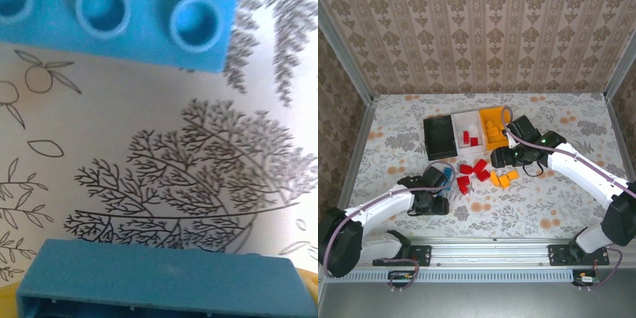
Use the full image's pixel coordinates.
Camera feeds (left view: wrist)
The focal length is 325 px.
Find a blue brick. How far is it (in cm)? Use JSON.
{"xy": [166, 289], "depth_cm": 7.2}
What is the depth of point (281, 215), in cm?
9.8
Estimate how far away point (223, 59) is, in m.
0.062
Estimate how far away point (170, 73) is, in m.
0.081
